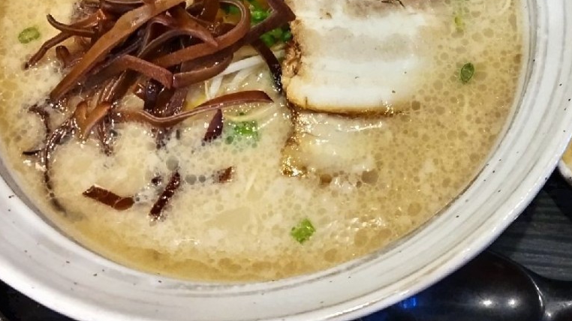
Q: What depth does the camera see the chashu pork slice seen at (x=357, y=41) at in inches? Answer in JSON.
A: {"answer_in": 14.8}
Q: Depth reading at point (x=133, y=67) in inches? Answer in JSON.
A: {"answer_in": 14.1}
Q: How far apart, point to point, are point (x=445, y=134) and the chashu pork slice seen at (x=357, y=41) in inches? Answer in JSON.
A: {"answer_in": 1.9}
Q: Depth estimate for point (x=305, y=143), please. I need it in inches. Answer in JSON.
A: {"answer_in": 14.4}
